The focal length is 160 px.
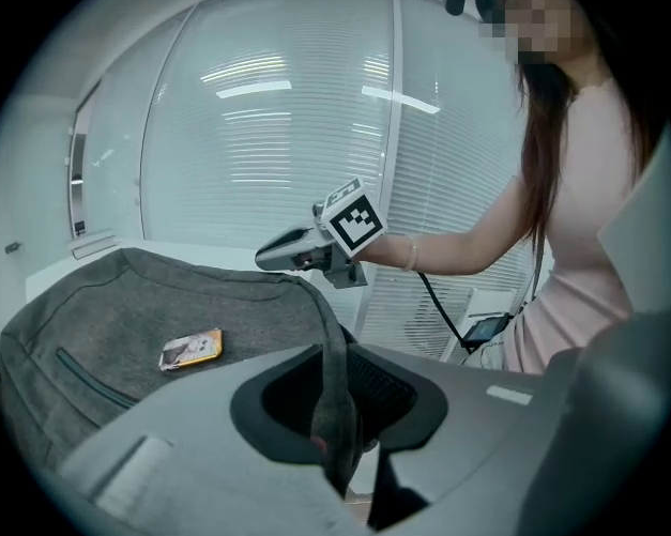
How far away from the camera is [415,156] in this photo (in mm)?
461

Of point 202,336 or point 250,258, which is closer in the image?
point 202,336

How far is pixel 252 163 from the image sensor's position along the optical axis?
0.459m

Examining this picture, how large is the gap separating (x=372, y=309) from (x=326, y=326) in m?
0.532

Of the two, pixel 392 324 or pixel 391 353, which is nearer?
pixel 391 353

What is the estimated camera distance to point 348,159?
0.472 m

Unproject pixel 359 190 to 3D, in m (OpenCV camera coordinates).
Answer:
(0.026, -0.087, 0.170)

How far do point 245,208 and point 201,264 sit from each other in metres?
0.254

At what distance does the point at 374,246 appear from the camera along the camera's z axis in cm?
24.9

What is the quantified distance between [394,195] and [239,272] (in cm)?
51.8

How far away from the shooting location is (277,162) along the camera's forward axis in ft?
1.524

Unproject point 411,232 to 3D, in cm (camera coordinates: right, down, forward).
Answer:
(28.2, -13.1, 55.9)

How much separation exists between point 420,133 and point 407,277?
0.543 meters

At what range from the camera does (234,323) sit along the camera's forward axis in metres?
0.170

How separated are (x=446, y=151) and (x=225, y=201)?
83.9cm

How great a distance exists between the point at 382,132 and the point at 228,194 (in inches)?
22.84

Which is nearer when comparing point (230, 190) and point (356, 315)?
point (230, 190)

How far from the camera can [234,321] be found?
0.173 metres

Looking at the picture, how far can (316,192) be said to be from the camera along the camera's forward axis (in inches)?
19.97

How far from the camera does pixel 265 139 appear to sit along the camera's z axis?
43.3 centimetres

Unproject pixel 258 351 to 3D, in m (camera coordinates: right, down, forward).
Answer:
(-0.079, 0.086, 0.146)

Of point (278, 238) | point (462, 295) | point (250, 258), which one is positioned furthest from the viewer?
point (462, 295)

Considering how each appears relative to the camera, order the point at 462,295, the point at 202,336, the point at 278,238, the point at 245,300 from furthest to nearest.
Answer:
the point at 462,295
the point at 278,238
the point at 245,300
the point at 202,336
